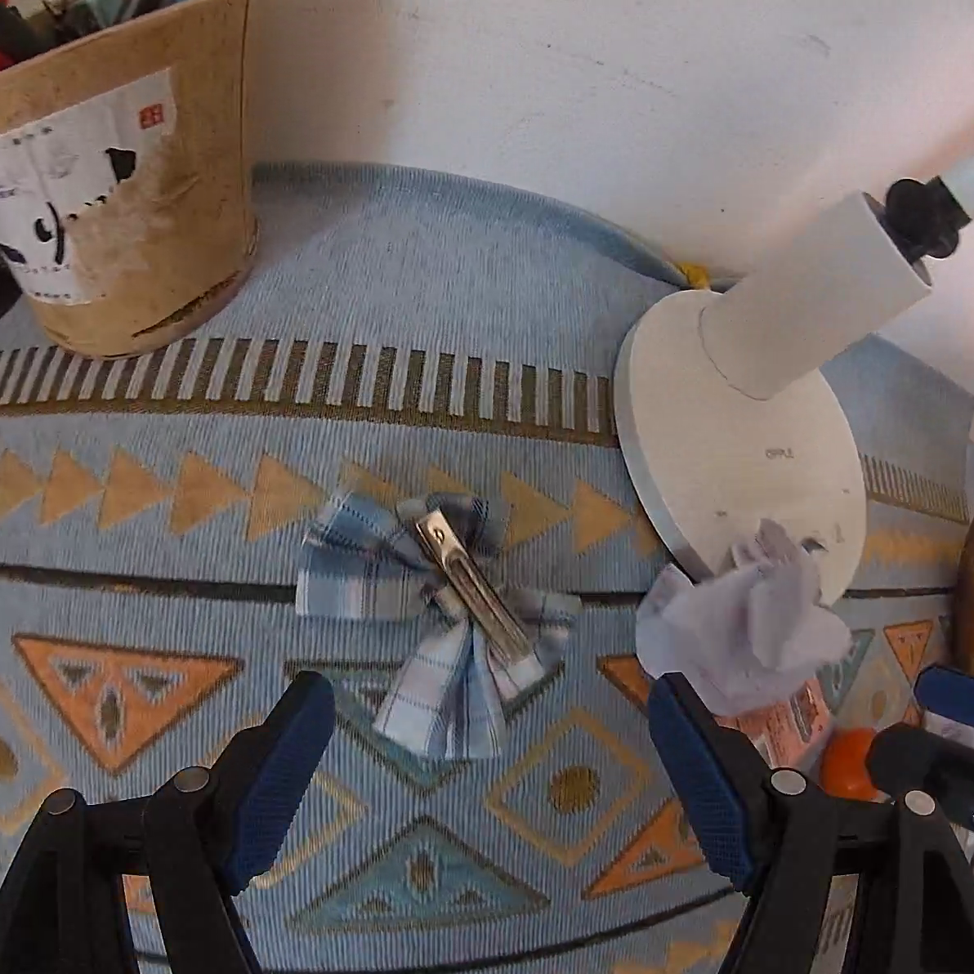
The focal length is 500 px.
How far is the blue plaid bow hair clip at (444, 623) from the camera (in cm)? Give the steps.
Physical size: about 7.7 cm
Endpoints: (307, 534), (538, 684)
Size in pixels = sqrt((538 - 307)^2 + (684 - 534)^2) = 275 px
Distance = focal length * physical size / size in pixels = 500 * 7.7 / 275 = 14.0 cm
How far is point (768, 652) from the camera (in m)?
0.12
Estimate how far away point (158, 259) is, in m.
0.10
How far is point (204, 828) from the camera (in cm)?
6.0
